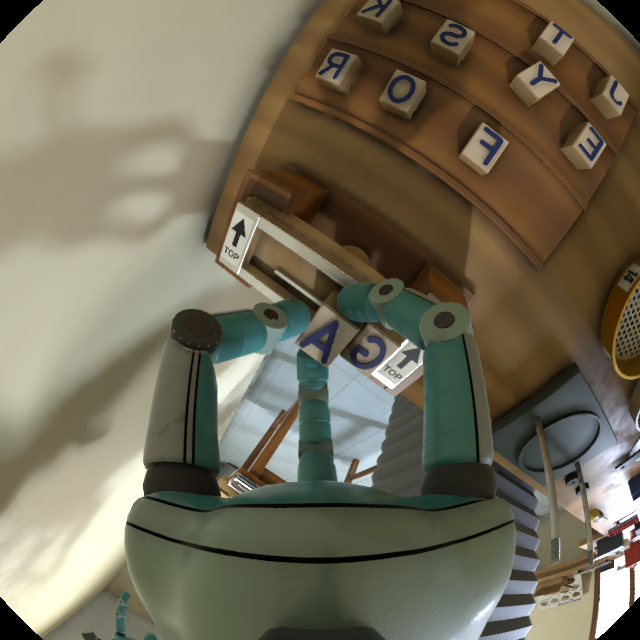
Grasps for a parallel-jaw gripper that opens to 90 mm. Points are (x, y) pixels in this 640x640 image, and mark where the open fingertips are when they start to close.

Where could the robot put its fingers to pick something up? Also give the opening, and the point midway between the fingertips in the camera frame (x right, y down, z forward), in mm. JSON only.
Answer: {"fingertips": [[559, 124], [596, 168]], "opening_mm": 45, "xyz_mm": [192, -128, 84]}

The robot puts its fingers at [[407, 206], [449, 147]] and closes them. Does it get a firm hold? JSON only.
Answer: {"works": false, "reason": "finger_hits_object"}

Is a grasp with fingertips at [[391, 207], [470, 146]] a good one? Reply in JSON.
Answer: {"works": false, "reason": "finger_hits_object"}

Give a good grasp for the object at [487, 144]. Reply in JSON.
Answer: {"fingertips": [[454, 133], [504, 170]]}

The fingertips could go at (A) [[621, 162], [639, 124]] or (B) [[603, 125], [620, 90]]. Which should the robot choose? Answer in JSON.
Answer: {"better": "B", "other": "misses"}

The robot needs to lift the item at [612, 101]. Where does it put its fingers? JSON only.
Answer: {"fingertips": [[586, 78], [623, 118]]}

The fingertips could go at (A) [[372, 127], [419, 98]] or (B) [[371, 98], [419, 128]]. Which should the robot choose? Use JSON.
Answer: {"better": "B", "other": "finger_hits_object"}

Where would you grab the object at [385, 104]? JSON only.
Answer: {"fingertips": [[377, 87], [432, 112]]}

